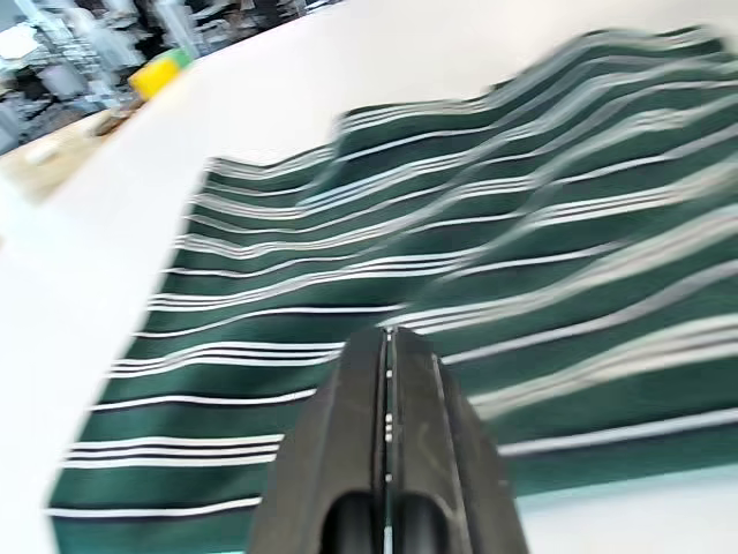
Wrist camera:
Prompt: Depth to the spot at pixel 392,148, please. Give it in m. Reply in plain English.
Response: Relative to the camera, the spot at pixel 392,148 sits at a depth of 0.231 meters.

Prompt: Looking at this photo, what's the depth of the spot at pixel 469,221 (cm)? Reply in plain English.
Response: Measured from the camera, the spot at pixel 469,221 is 17.6 centimeters away.

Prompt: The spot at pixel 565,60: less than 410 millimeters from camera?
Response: yes

